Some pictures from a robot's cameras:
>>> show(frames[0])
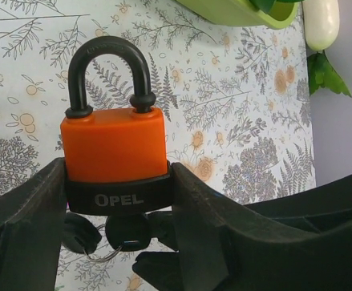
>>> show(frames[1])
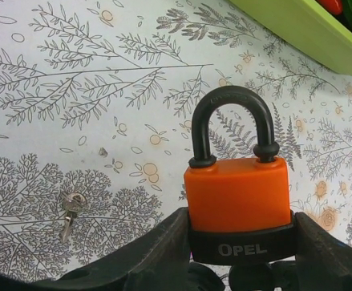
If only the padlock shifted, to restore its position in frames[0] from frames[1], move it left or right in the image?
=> left
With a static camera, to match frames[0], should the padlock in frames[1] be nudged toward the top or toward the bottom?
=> toward the top
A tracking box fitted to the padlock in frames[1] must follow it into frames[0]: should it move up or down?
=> up
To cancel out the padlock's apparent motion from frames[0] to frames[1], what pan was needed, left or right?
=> right
